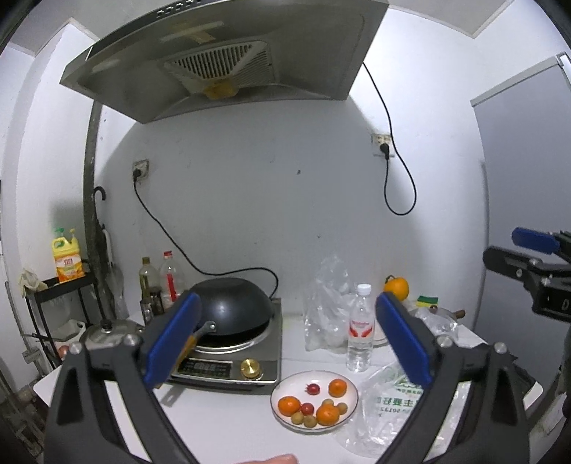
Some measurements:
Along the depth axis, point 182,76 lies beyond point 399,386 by 190 mm.
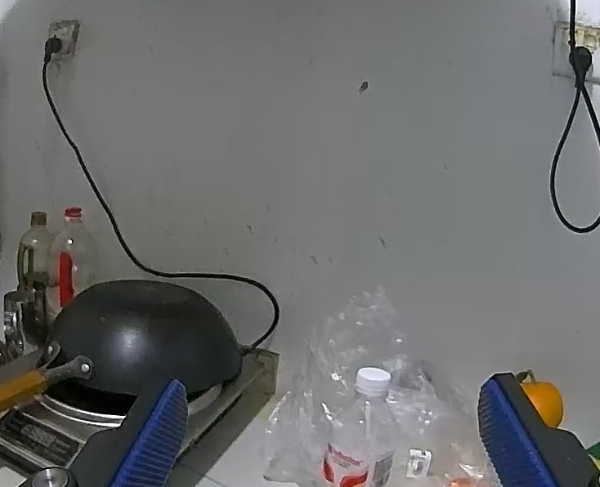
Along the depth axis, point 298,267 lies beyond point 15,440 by 330 mm.
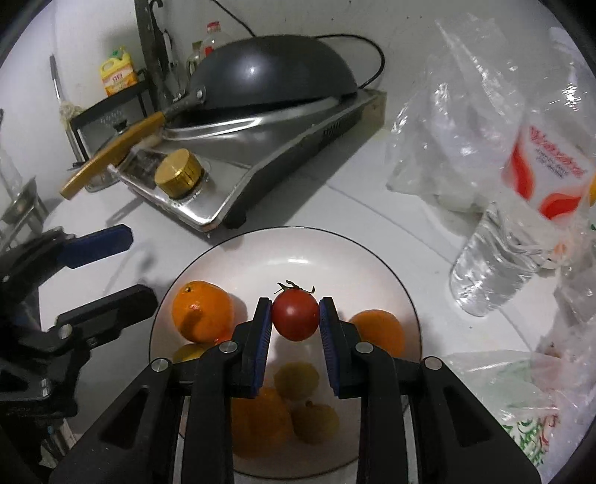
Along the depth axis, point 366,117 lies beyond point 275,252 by 229 mm.
